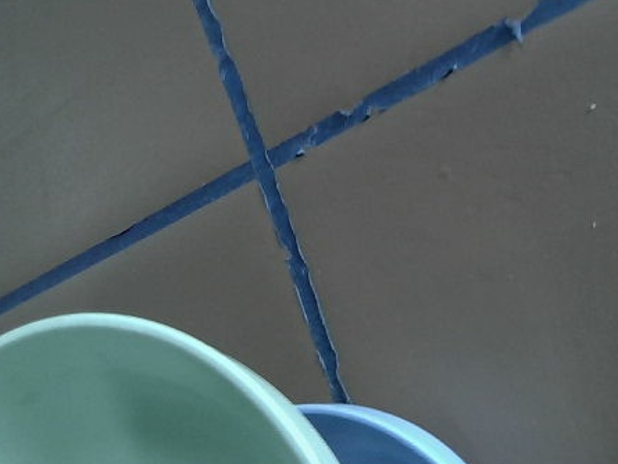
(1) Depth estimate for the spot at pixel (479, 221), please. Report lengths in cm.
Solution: ~25.7 cm.
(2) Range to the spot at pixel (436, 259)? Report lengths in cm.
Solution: ~26.5 cm.
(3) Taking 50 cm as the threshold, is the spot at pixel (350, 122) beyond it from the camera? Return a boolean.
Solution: False
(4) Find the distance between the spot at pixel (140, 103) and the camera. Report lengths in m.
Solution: ~0.345 m.
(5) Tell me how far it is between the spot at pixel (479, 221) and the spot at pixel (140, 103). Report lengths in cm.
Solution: ~19.2 cm.
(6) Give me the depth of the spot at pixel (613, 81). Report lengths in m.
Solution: ~0.233 m.
